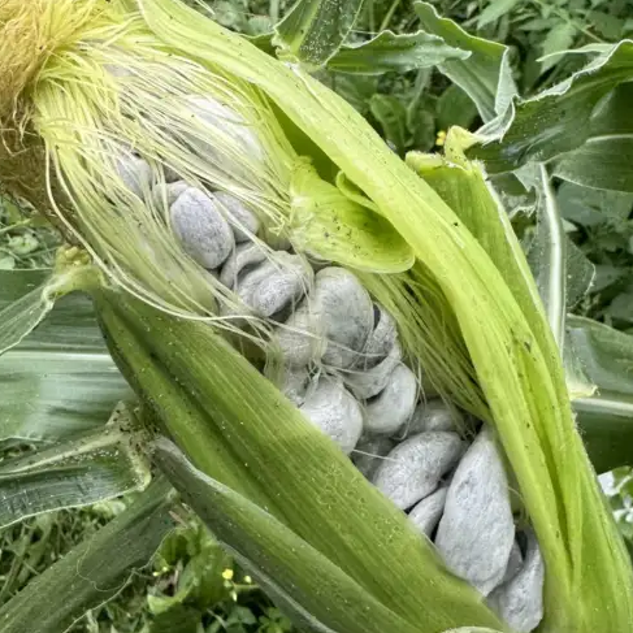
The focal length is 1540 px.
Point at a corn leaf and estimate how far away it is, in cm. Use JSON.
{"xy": [289, 473], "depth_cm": 33.4}
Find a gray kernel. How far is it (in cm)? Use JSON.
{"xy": [477, 516], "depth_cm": 34.1}
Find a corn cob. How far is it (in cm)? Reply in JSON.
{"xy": [350, 364], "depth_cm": 34.7}
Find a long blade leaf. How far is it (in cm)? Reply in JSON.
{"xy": [35, 629], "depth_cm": 40.2}
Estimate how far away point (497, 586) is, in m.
0.357
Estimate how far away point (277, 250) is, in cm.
33.6
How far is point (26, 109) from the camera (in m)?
0.332
